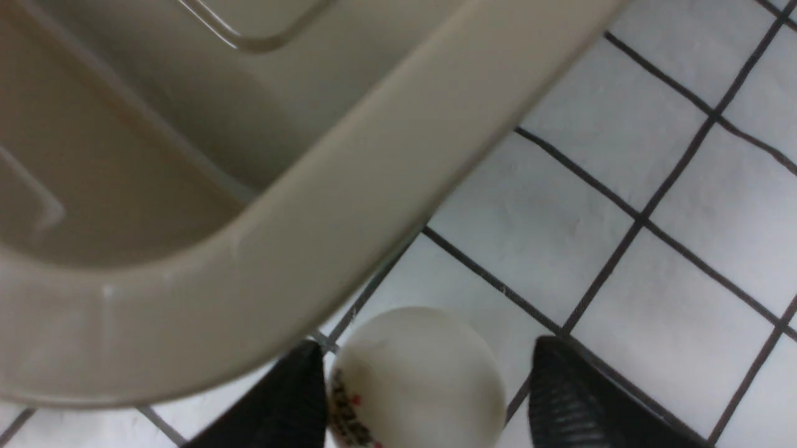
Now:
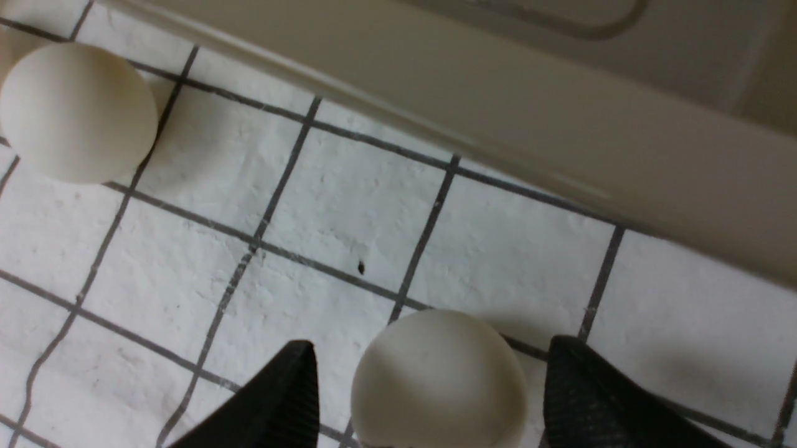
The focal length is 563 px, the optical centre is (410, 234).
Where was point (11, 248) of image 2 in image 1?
out of view
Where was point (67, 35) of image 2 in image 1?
out of view
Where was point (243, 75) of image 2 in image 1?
out of view
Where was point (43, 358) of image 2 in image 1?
out of view
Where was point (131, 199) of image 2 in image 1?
out of view
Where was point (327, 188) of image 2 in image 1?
out of view
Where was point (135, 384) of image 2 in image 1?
out of view
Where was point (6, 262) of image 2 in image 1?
out of view
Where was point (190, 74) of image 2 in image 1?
out of view
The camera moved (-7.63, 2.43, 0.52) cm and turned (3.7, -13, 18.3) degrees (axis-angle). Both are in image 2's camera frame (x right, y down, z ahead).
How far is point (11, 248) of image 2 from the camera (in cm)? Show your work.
In image 1: out of view, so can't triangulate
Depth by eye: about 18.3 cm
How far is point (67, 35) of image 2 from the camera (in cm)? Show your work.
In image 1: out of view, so can't triangulate
Depth by eye: about 19.6 cm
